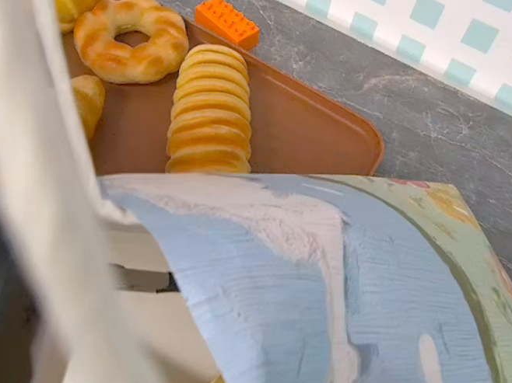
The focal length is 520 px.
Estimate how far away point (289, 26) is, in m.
0.572
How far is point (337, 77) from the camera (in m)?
0.535
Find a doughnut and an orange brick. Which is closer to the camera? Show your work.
Doughnut: pixel (124, 65), depth ≈ 46.3 cm
Orange brick: pixel (218, 16), depth ≈ 53.0 cm
Compare the depths: 46.3 < 53.0
Closer to the camera: doughnut
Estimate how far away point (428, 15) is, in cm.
56.6
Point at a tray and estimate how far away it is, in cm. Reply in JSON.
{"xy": [311, 136], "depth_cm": 47.9}
